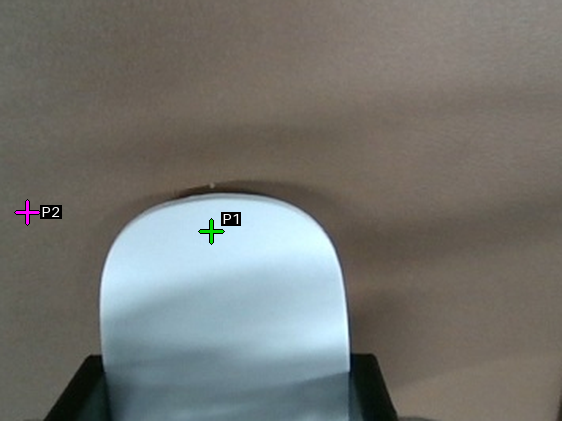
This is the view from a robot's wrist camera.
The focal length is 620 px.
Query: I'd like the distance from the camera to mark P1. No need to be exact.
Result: about 142 millimeters
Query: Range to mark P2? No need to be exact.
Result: about 148 millimeters
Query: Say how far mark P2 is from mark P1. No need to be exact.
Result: about 46 millimeters
